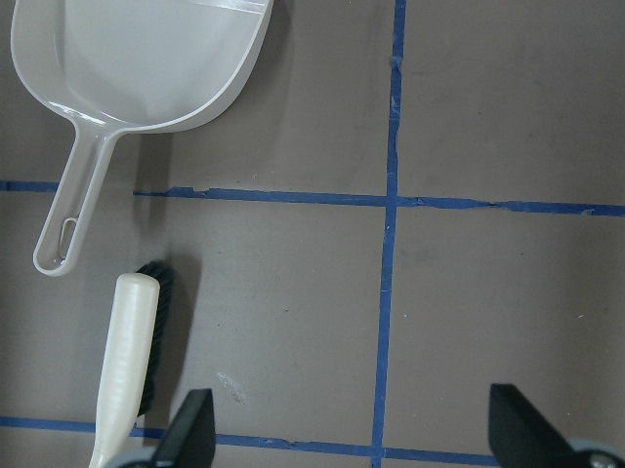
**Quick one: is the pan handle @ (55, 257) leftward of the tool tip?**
Yes.

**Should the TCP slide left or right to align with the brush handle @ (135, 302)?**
Left.

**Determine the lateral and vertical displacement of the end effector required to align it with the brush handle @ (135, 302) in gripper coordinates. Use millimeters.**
167 mm left; 27 mm down.

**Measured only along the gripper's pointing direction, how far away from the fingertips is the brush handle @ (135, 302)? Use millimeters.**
228 mm.

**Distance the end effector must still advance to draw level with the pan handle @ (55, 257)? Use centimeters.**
20.5 cm.

